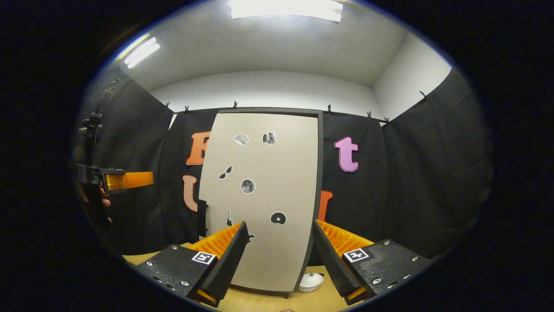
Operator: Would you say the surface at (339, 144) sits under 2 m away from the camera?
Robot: yes
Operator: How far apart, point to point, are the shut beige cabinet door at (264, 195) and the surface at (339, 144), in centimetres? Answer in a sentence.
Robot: As the crow flies, the shut beige cabinet door at (264, 195) to the surface at (339, 144) is 81.0 cm.
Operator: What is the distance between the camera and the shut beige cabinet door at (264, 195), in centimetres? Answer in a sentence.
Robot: The distance between the lens and the shut beige cabinet door at (264, 195) is 43.6 cm.
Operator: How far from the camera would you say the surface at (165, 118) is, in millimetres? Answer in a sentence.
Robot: From the lens, the surface at (165, 118) is about 874 mm away.
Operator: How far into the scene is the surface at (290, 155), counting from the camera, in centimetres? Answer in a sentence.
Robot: Relative to the camera, the surface at (290, 155) sits at a depth of 46.5 cm.
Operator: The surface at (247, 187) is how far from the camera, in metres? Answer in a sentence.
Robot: In this image, the depth of the surface at (247, 187) is roughly 0.445 m.
